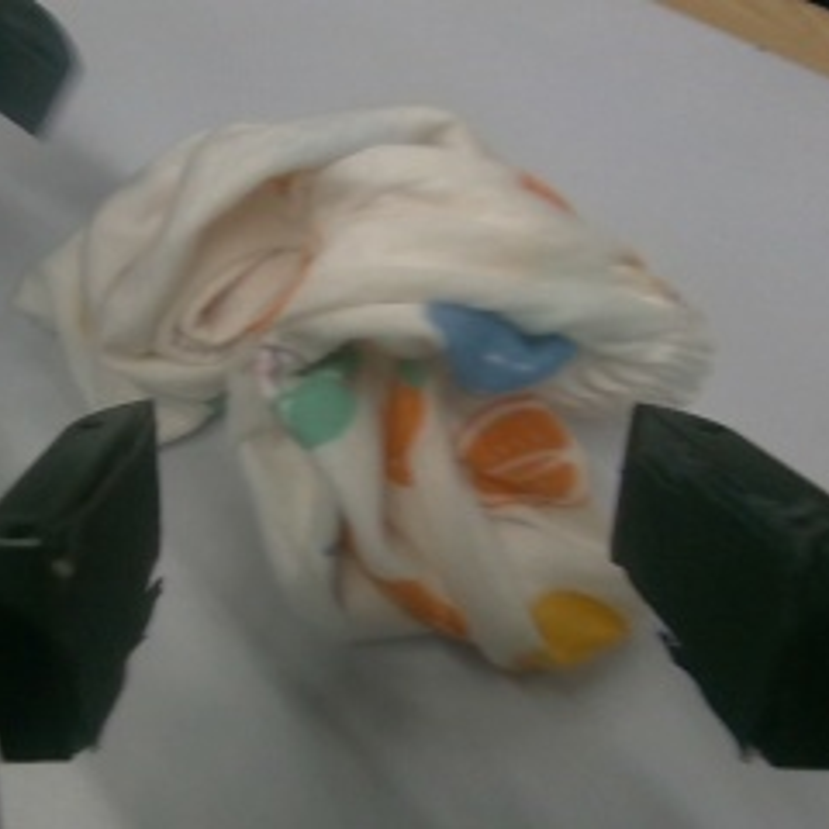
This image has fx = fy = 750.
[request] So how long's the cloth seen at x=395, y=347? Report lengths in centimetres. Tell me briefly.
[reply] I'd say 12.0 cm.
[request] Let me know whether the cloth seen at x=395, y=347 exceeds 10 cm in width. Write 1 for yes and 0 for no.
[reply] 0
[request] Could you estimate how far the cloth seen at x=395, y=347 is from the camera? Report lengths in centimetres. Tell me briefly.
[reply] The cloth seen at x=395, y=347 sits about 11.8 cm away.
